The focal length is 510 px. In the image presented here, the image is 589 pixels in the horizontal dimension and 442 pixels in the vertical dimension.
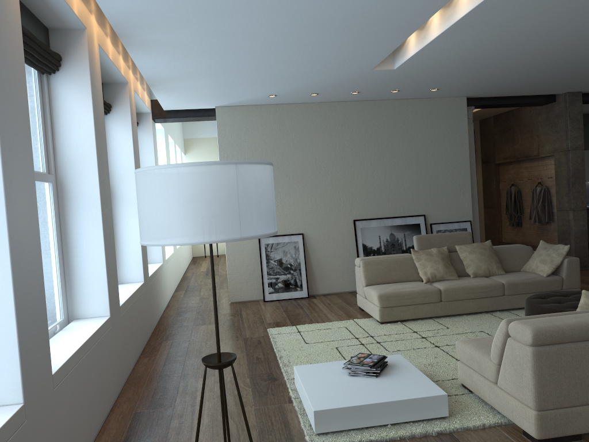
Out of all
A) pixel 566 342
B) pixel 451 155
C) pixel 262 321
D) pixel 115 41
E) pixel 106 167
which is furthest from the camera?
pixel 451 155

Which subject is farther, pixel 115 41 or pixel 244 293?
pixel 244 293

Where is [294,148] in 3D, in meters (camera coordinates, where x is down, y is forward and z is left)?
(-1.12, 7.88, 0.00)

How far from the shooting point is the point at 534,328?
2.96 m

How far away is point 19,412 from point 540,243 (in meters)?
6.27

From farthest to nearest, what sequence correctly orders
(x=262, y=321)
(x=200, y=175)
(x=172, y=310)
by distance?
1. (x=172, y=310)
2. (x=262, y=321)
3. (x=200, y=175)

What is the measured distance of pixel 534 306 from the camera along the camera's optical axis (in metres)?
4.93

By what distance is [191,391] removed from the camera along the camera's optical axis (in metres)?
4.22

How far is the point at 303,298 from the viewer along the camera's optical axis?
7789 mm

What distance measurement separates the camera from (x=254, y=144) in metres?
7.79

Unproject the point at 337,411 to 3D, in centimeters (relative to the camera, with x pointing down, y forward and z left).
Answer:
(121, 326, -28)

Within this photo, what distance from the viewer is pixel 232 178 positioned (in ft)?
7.63

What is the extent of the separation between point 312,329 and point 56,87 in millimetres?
3616

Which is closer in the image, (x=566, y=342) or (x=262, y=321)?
(x=566, y=342)

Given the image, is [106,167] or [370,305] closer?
[106,167]

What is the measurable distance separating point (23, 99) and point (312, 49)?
3088mm

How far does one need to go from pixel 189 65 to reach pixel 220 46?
71cm

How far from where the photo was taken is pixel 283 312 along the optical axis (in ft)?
22.7

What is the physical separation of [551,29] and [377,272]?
325 cm

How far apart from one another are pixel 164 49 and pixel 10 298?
10.2 feet

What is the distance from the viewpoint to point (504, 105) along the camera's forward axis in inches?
347

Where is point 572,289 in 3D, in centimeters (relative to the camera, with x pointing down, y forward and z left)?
(84, 621, -338)

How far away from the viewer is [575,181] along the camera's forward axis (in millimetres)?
8561
